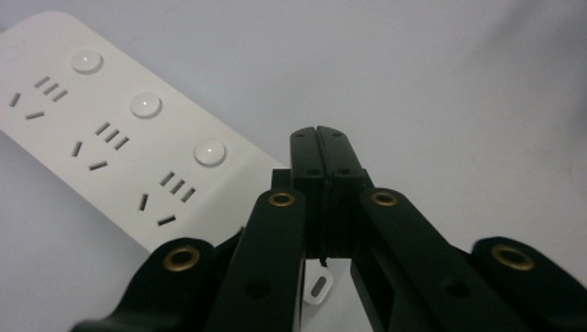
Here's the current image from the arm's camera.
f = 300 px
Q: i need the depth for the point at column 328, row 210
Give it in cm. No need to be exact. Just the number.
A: 8
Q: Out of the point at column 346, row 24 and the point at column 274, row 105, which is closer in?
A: point at column 274, row 105
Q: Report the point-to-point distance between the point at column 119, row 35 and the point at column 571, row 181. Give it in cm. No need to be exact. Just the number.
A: 32
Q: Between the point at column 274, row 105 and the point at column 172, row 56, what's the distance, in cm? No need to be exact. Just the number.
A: 8
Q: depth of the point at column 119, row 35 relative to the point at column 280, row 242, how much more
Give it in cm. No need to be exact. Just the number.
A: 14
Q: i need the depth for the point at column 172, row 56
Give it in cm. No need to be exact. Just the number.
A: 20
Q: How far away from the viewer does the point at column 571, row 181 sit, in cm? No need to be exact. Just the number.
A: 20
